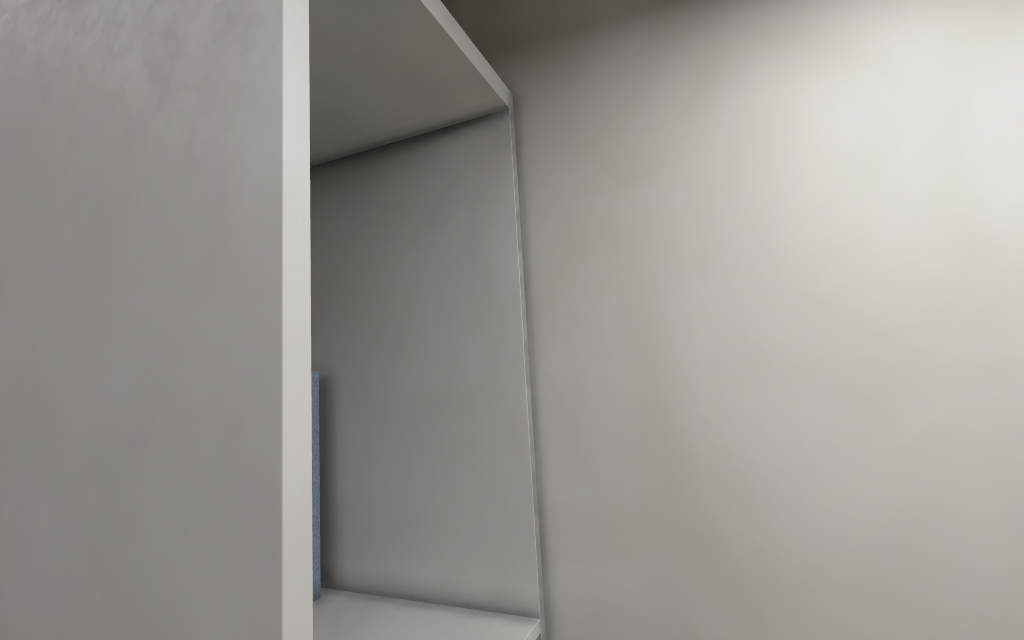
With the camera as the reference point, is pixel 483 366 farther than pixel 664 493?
Yes

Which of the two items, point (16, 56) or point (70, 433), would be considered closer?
point (70, 433)

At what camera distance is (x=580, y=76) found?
87.8 centimetres

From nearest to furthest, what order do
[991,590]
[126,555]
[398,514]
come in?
1. [126,555]
2. [991,590]
3. [398,514]

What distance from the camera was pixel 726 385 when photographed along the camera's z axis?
29.03 inches

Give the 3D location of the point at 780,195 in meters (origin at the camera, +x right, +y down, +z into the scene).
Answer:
(0.402, -0.187, 0.732)

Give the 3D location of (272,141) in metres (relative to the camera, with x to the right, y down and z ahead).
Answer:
(-0.200, -0.149, 0.409)

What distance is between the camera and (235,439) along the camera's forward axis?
394 mm

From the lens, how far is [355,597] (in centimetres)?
91.9

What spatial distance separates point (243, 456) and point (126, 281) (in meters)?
0.231

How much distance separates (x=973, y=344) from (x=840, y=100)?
379mm

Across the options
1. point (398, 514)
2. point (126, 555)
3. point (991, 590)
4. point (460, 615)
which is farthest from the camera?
point (398, 514)

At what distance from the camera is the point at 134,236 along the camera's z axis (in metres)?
0.474

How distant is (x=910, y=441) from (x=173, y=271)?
881 mm

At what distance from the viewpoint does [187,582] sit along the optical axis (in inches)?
15.78

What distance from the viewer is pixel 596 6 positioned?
0.878 meters

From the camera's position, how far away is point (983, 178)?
25.17 inches

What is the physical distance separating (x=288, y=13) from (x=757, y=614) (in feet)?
3.000

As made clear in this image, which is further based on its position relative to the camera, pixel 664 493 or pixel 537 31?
pixel 537 31

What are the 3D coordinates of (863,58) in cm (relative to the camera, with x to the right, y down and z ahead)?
(50.8, -37.8, 70.6)

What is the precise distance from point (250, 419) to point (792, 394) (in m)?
0.688

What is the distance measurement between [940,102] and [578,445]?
709 mm

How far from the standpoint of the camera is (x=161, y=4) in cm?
49.1
